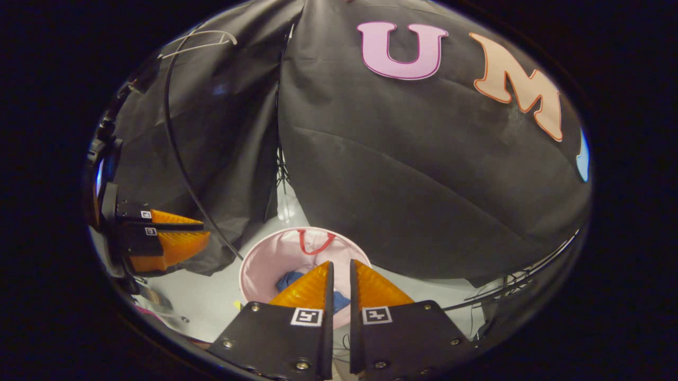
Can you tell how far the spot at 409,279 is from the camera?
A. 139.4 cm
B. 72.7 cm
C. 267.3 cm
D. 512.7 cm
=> B
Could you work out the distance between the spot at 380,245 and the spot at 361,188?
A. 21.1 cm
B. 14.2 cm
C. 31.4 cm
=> C
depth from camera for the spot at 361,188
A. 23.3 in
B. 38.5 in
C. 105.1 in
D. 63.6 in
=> A
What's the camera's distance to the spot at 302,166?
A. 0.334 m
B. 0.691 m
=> B
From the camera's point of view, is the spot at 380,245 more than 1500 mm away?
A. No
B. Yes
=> A
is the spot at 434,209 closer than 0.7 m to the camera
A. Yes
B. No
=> A
